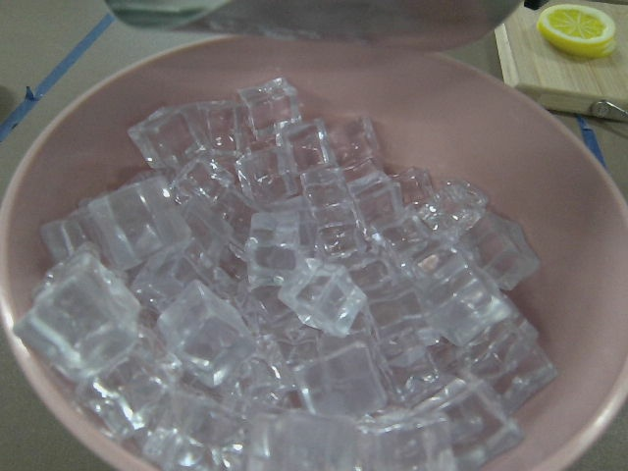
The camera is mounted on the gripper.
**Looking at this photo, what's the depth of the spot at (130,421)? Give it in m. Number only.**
0.122

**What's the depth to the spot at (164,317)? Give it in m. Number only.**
0.154

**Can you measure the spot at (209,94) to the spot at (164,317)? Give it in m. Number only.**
0.118

